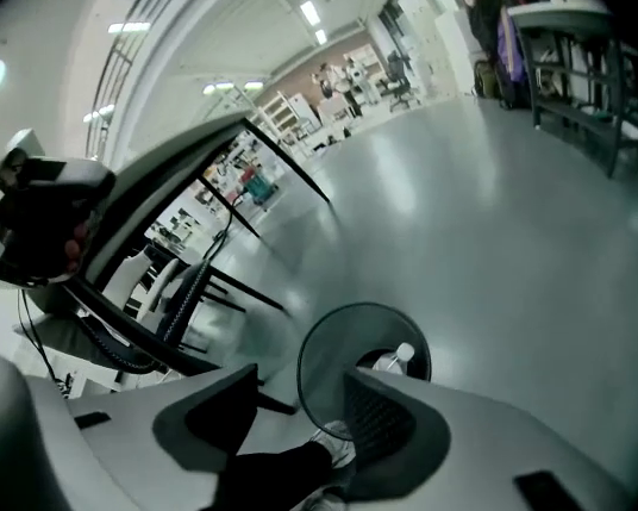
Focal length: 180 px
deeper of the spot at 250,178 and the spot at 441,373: spot at 250,178
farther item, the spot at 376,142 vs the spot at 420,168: spot at 376,142
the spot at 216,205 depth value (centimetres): 309.9
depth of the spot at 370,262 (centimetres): 72.0
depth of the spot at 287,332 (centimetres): 69.4
